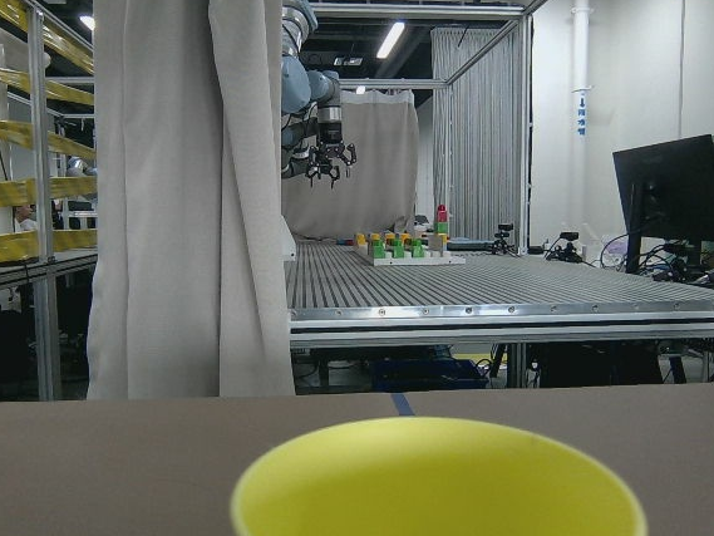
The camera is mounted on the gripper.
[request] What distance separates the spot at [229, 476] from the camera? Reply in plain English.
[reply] Close to 321 millimeters.
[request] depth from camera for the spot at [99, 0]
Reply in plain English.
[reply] Around 947 millimeters.
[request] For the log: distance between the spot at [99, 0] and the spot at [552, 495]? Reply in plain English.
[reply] approx 1054 millimeters
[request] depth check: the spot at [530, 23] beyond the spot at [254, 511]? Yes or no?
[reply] Yes.
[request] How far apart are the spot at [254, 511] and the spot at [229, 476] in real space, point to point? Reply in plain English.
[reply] That's roughly 209 millimeters.
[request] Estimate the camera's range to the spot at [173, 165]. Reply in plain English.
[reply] 951 millimeters.
